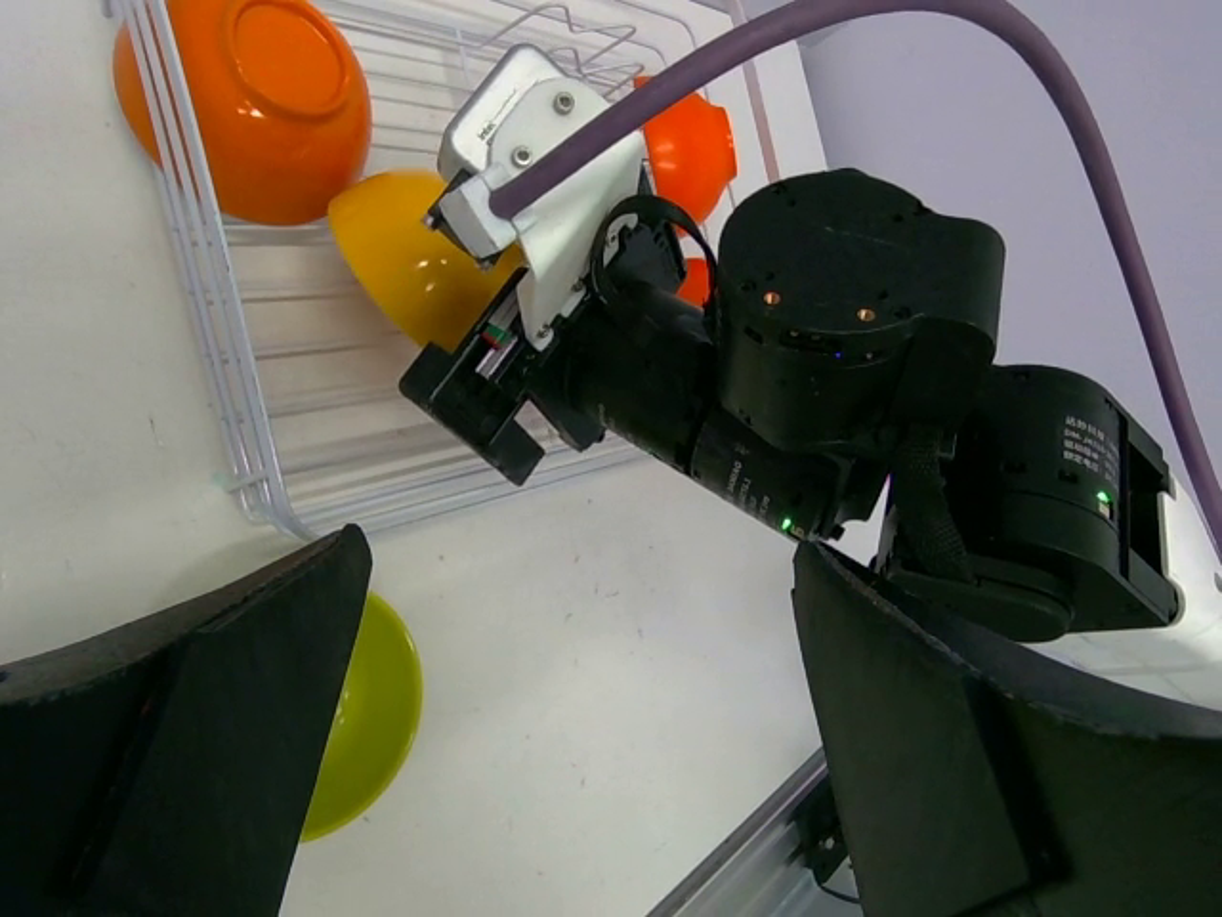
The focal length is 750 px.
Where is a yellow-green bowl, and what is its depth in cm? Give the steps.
Pixel: (375, 725)
Endpoints: (347, 821), (402, 624)
Span in pixels = √((402 - 347)² + (821 - 624)²) = 205 px
Actual span ≈ 8.9 cm
Distance = focal length × actual span / span in pixels = 750 × 8.9 / 205 = 32.6 cm
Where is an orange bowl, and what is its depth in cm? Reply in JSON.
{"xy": [277, 86], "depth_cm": 32.5}
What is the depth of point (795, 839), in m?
0.628
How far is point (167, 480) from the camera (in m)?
0.342
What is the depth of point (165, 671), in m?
0.083
